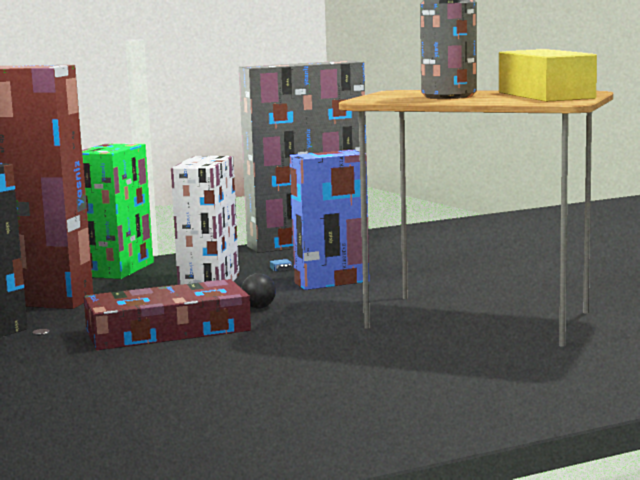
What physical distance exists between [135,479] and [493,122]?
15.504 ft

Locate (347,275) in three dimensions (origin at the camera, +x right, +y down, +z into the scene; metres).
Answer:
(0.036, 0.046, 1.501)

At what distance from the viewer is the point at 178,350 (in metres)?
1.250

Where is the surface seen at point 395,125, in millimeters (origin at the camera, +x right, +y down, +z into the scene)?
(408, -619, 6204)

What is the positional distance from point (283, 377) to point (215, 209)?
361 millimetres

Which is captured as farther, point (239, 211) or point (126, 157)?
point (239, 211)

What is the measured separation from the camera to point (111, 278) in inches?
62.16

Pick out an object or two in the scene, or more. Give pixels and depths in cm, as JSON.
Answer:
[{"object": "block", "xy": [548, 75], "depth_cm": 118.8}]

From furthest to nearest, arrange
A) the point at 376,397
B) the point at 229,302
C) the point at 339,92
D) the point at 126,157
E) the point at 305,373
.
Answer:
1. the point at 339,92
2. the point at 126,157
3. the point at 229,302
4. the point at 305,373
5. the point at 376,397

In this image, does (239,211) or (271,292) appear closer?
(271,292)

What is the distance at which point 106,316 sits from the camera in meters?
1.255

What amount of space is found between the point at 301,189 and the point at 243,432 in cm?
50.3

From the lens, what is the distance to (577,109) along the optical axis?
1150mm

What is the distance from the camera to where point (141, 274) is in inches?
62.85

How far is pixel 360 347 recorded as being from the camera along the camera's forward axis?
4.064 feet

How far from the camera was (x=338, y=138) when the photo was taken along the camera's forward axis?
171.4 cm

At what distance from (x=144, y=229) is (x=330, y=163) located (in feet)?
1.065

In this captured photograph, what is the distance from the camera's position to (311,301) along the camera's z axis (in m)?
1.428
